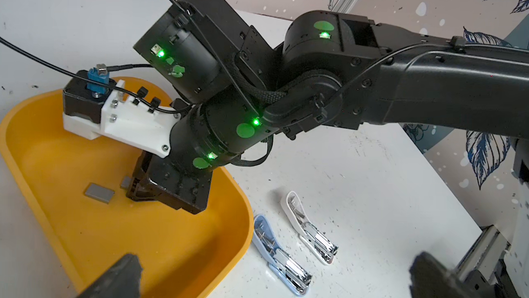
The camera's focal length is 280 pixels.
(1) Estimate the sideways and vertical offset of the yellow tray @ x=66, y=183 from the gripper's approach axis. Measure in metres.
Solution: The sideways and vertical offset from the gripper's axis to the yellow tray @ x=66, y=183 is 0.220 m to the left and 0.113 m down.
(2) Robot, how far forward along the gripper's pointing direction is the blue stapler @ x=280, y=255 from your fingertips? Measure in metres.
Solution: The blue stapler @ x=280, y=255: 0.173 m.
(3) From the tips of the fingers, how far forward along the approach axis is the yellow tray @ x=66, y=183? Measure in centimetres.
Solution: I'd say 17.2 cm.
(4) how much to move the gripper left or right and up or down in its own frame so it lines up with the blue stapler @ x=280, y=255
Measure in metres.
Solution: It's 0.011 m to the right and 0.224 m down in the gripper's frame.
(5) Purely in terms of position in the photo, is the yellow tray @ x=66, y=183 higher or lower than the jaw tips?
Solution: In the photo, the yellow tray @ x=66, y=183 appears higher than the jaw tips.
